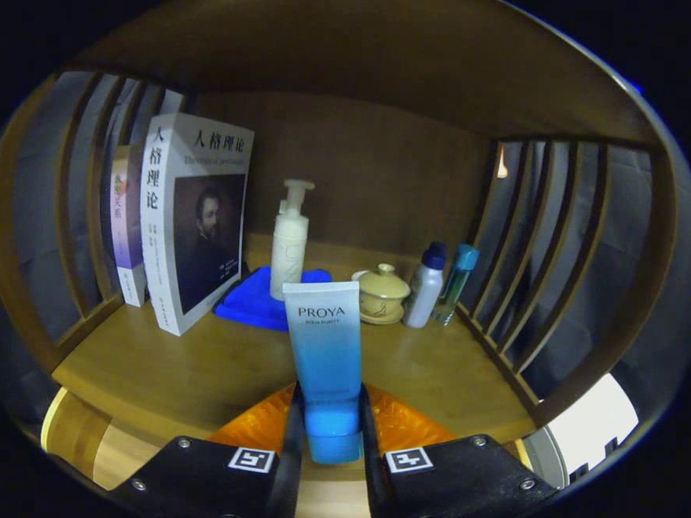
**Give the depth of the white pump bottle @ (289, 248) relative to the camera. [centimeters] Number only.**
31.0

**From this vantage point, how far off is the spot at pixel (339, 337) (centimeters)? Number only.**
11.3

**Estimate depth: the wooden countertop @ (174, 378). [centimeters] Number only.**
17.8

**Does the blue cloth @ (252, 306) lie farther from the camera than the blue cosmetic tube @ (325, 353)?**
Yes

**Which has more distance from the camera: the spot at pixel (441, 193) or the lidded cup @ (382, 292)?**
spot at pixel (441, 193)

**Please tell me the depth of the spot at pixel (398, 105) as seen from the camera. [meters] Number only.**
0.329

